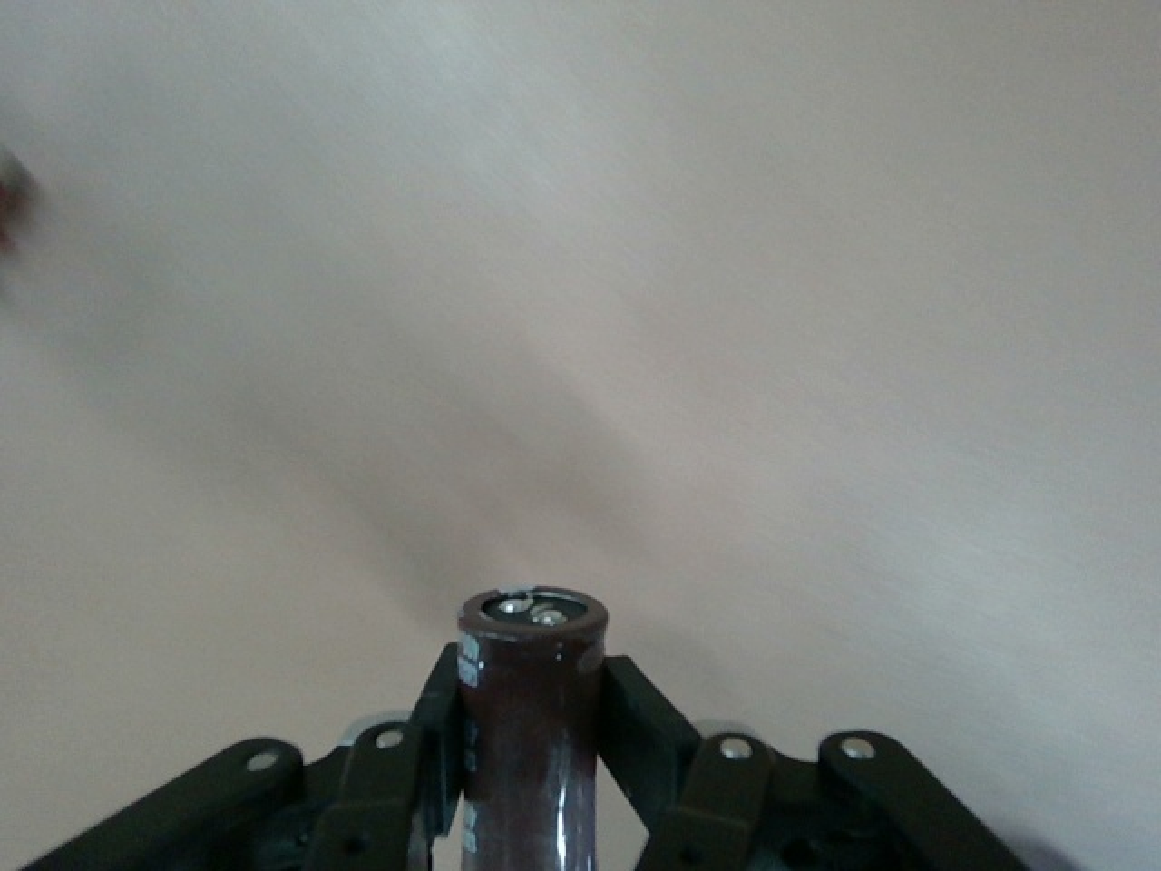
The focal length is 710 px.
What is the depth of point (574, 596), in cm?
14.8
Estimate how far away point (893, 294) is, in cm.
20.3
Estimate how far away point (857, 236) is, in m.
0.202
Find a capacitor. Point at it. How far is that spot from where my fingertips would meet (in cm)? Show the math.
Where the fingertips would meet: at (542, 709), depth ≈ 16.4 cm
Capacitor: at (530, 639), depth ≈ 12.5 cm
Ahead = object depth − fingertip depth = 12.5 − 16.4 = -3.9 cm
Right of the fingertips ≈ 0.0 cm
Down from the fingertips ≈ -2.7 cm
Straight-line distance = √(ahead² + right² + down²) = √((-3.9)² + 0.0² + (-2.7)²) = 4.7 cm
